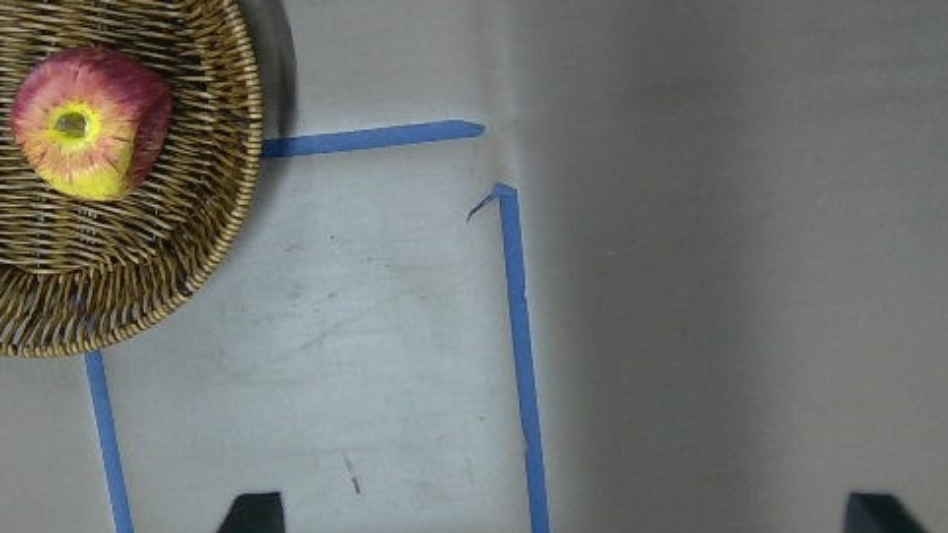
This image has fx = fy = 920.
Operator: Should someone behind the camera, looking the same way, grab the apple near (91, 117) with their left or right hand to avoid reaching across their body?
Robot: Left
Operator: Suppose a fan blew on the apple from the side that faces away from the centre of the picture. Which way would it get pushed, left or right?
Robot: Right
